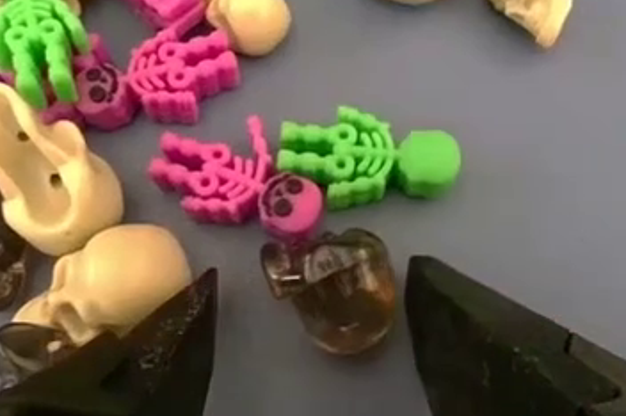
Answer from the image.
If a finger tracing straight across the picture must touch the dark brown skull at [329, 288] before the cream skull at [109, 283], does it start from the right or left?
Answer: Right.
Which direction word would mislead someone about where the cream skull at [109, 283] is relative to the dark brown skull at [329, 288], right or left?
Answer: Right.
